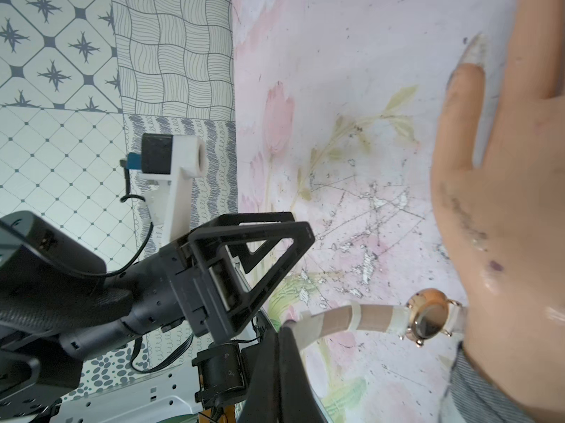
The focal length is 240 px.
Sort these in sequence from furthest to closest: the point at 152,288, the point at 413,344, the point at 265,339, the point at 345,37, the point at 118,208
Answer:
the point at 118,208 > the point at 345,37 > the point at 413,344 > the point at 152,288 > the point at 265,339

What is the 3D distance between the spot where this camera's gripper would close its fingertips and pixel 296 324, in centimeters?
1.7

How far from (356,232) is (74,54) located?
641mm

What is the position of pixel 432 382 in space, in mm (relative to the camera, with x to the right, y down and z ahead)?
(116, 125, 191)

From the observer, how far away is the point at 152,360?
686 millimetres

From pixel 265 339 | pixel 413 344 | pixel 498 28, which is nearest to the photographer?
pixel 265 339

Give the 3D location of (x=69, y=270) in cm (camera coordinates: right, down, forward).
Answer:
(-13.3, 3.4, 14.4)

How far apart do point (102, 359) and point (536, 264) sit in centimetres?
85.9

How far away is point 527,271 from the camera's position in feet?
0.33

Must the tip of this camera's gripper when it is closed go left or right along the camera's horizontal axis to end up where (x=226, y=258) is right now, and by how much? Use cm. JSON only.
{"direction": "left", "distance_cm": 3.3}

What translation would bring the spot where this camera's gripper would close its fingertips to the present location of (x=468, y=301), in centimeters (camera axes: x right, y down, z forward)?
(9.6, -0.6, 2.8)

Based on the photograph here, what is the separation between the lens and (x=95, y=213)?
54.2cm

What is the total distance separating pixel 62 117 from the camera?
481 millimetres

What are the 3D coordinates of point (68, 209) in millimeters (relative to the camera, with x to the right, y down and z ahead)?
(-482, -5, 517)

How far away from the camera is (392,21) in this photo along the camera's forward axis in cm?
19.0

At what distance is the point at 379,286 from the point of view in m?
0.23

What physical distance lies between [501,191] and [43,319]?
248mm

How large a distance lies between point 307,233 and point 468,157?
0.10 meters

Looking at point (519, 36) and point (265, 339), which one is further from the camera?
point (519, 36)

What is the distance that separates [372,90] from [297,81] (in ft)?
0.47

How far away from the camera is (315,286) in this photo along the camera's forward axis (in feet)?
1.08

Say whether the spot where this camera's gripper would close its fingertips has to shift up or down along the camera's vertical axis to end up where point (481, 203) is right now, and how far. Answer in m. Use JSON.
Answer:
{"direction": "up", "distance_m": 0.052}

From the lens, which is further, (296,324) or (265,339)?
(296,324)

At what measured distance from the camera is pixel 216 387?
37.5 centimetres

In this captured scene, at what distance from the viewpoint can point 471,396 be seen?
120 mm

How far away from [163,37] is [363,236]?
60.9 centimetres
